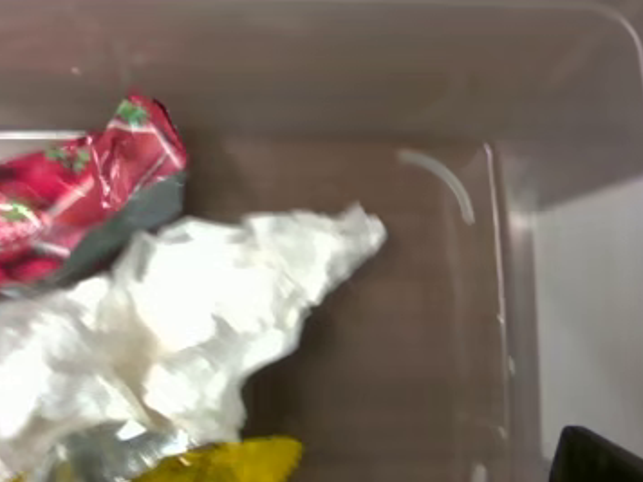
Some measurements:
From where this photo was taken, how far away is the point at column 344, row 452? In centimetres, please. Answer: approximately 21 centimeters
In this image, which is closer: the point at column 47, row 356 or the point at column 477, row 259? Answer: the point at column 47, row 356
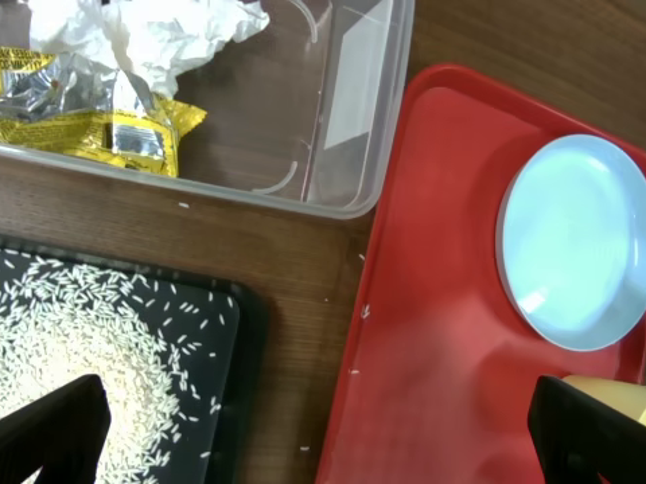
From where this photo was taken, how far away is the point at column 354, row 344? In centimetres, please. Answer: approximately 32 centimeters
